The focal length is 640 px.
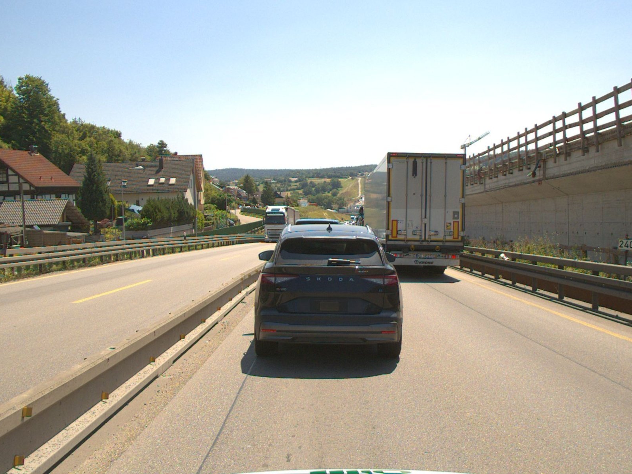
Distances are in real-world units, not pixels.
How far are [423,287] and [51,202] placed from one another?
2020 inches

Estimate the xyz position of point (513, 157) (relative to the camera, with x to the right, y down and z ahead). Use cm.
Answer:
(928, -357, 2981)

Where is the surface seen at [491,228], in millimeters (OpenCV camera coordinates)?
(10737, -477, 38825)

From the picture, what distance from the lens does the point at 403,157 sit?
67.2 ft

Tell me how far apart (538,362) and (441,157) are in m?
13.5

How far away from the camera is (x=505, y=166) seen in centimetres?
3162

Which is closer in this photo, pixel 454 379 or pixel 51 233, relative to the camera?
pixel 454 379

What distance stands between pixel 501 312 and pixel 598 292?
8.39ft

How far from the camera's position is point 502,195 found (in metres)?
34.0

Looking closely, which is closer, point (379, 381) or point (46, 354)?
point (379, 381)

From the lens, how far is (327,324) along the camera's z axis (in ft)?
22.6

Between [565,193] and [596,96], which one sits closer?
[596,96]

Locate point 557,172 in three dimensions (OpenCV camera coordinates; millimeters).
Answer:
(9308, -2372, 24360)

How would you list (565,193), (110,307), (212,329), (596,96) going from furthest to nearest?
(565,193) → (596,96) → (110,307) → (212,329)

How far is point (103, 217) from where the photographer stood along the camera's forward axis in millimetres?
64641

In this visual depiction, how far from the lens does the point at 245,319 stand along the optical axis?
37.1ft

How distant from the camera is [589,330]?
10.3 metres

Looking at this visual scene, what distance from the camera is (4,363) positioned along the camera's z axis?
25.2ft

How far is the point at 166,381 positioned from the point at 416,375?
267 cm

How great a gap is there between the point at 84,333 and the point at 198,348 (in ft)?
8.08

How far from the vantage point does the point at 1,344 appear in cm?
895

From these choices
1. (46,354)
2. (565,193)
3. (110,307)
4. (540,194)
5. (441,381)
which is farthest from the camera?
(540,194)

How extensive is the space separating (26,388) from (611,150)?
18544mm
